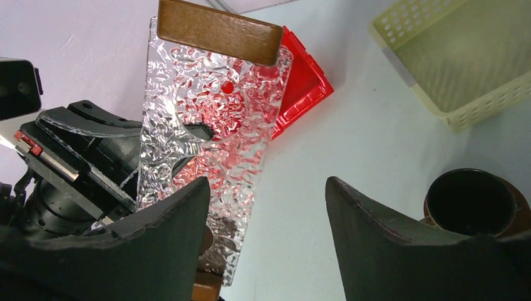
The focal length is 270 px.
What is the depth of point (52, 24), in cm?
57.7
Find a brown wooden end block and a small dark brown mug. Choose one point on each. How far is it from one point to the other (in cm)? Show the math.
Brown wooden end block: at (198, 26), depth: about 12.3 cm
Small dark brown mug: at (476, 205), depth: about 27.5 cm
Gap in the image plane: about 27.3 cm
Depth gap = 27.5 - 12.3 = 15.2 cm
Distance = sqrt(gap in the image plane^2 + depth gap^2) = sqrt(27.3^2 + 15.2^2) = 31.2 cm
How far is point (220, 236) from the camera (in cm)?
18.0
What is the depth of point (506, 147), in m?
0.333
